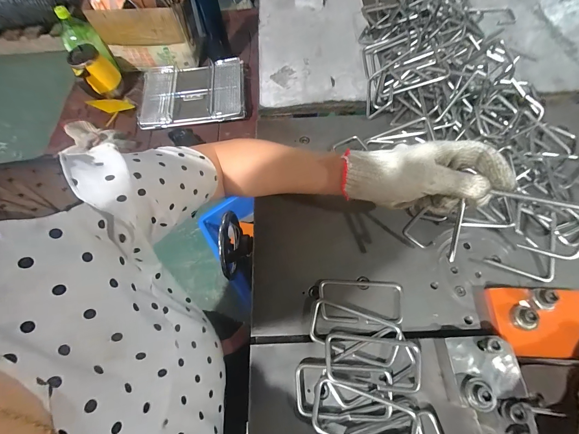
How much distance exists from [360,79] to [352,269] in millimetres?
365

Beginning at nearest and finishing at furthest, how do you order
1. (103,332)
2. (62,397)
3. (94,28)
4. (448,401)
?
(62,397) < (103,332) < (448,401) < (94,28)

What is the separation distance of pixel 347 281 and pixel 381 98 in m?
0.333

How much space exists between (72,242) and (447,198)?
34.4cm

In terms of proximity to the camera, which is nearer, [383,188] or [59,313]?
[59,313]

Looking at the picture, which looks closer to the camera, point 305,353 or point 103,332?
point 103,332

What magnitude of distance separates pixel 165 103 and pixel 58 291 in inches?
30.96

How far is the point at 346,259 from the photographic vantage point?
1.236 feet

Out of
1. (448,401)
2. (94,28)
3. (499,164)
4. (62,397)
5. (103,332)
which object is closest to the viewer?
(62,397)

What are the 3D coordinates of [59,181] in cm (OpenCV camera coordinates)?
(-18.4, -2.8, 22.3)

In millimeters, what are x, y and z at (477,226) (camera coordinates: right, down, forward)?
(256, 13, 379)

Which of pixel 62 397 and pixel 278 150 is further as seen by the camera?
pixel 278 150

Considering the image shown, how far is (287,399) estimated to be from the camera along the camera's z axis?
31.1 cm

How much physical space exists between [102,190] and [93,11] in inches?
35.82

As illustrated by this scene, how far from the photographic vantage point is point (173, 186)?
12.46 inches

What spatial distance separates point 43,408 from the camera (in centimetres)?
18.1

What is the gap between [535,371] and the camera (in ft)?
0.984

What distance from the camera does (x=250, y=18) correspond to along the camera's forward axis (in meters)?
1.043

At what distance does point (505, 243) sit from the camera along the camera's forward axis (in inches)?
14.98

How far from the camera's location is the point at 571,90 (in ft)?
1.662

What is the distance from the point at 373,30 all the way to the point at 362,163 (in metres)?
0.413

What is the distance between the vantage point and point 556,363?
0.305 meters

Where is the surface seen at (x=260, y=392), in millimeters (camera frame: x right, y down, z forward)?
(-32, 198, 314)
